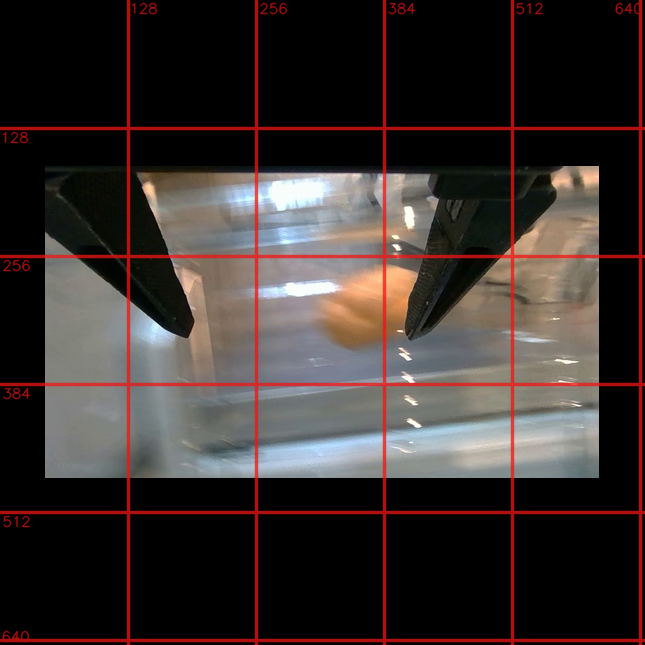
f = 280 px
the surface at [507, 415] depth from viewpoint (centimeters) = 30.4
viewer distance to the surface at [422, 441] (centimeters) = 30.3
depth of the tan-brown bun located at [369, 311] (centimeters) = 22.0
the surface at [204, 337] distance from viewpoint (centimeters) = 28.0
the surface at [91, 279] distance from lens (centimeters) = 23.5
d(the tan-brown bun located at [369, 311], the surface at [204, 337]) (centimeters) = 16.8
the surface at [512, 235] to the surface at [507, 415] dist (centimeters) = 31.1
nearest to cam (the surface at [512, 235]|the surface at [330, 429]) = surface at [512, 235]
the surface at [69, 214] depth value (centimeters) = 6.3
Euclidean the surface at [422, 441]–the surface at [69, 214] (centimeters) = 33.2
